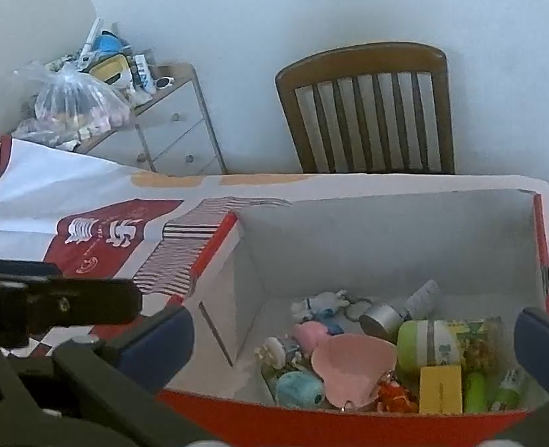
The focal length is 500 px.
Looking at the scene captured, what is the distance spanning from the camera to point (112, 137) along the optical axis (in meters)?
1.204

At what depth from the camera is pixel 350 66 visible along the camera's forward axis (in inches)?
48.83

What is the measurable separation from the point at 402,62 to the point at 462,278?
0.889 meters

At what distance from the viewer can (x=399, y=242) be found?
43.4cm

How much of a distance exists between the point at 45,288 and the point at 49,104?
1.167m

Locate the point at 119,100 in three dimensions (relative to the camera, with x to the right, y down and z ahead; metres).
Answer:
(-0.403, -0.305, 1.199)

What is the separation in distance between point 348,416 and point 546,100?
1.150 meters

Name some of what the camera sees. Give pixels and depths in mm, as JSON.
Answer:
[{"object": "box", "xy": [380, 221], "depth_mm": 430}, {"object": "chair", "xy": [367, 108], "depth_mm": 1313}]

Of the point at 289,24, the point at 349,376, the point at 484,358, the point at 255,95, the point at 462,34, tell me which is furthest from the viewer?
the point at 255,95

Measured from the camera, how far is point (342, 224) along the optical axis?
17.56 inches

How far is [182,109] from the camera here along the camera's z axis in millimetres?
1457

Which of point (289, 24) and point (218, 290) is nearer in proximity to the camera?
point (218, 290)

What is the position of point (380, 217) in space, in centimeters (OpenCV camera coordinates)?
(9.2, -0.5, 42.8)

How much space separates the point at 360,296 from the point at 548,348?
1.256 feet

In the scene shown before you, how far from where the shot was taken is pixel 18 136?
3.629ft

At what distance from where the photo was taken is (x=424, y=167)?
132.0 centimetres

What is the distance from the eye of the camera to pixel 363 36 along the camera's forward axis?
4.001 feet

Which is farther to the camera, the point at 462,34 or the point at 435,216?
the point at 462,34
